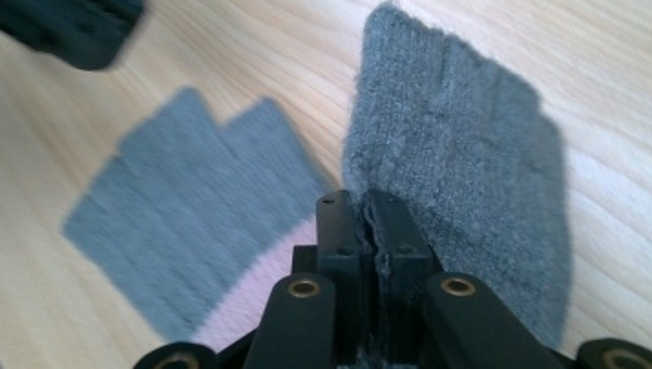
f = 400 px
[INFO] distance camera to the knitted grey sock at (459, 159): 5.6 inches
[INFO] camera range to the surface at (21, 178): 8.5 inches
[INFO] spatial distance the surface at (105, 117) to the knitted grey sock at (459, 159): 7.1 inches
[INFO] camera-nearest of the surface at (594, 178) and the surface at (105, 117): the surface at (594, 178)
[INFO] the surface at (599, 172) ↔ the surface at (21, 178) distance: 10.9 inches
